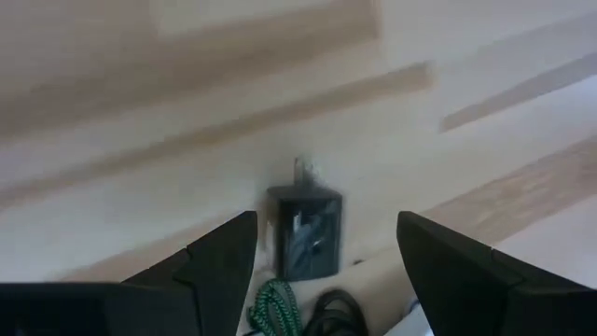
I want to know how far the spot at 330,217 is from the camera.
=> About 137 mm.
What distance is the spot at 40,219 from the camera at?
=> About 130 mm.
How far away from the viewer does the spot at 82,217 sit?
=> About 134 mm.
